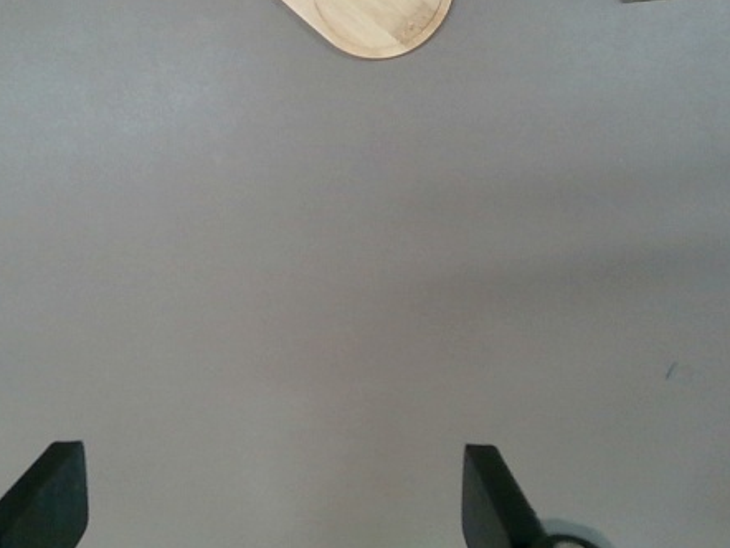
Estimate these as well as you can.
**How far back from the lens is the point at (492,294)?
A. 165.0 cm
B. 40.2 cm
C. 103.0 cm
D. 64.3 cm**
D

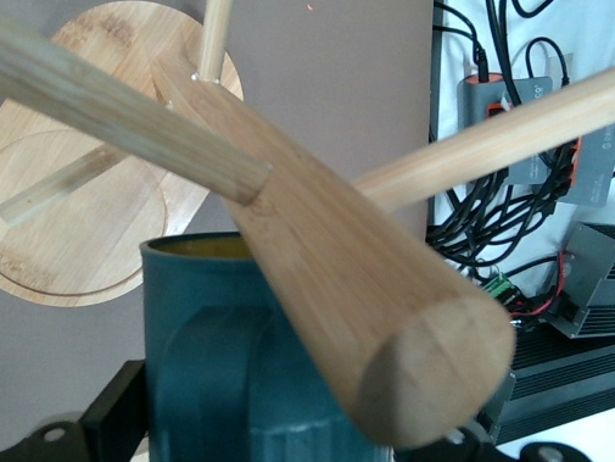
**How far back from the lens is the point at (346,259)?
A. 6.4 cm
B. 3.4 cm**
A

